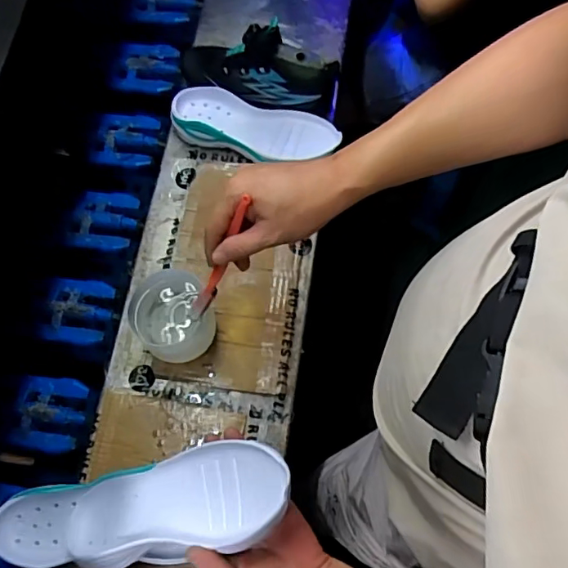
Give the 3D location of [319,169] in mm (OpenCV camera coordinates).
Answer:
(28, -91, 423)

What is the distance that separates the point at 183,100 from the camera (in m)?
0.740

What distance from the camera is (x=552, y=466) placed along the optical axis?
0.752 ft

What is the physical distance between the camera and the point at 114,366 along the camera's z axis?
2.087 feet

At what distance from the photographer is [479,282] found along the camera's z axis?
32.5 cm

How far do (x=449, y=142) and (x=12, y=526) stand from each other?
1.895 ft

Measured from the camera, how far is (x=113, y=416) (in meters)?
0.604

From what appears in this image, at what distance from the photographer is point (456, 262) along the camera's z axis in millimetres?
373

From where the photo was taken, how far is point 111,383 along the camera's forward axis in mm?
624

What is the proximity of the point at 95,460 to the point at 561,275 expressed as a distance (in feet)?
1.728

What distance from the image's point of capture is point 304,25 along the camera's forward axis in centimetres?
83.8

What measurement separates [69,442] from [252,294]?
0.298 metres

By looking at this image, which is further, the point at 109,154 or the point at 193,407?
the point at 109,154

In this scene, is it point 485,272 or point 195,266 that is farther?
point 195,266

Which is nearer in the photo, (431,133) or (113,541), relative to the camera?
(431,133)

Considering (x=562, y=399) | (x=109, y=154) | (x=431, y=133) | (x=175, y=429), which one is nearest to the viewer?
(x=562, y=399)

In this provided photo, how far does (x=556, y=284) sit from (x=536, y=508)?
0.343ft

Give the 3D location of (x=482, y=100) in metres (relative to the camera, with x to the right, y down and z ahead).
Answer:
(0.146, -0.135, 0.396)

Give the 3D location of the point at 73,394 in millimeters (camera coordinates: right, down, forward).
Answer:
(-273, 144, 654)

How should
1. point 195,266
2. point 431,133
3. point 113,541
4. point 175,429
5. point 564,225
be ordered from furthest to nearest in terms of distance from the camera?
point 195,266 → point 175,429 → point 113,541 → point 431,133 → point 564,225

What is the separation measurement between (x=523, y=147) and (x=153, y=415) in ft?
1.554

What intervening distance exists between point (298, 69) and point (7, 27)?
1.159 feet

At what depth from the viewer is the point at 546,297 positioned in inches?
10.05
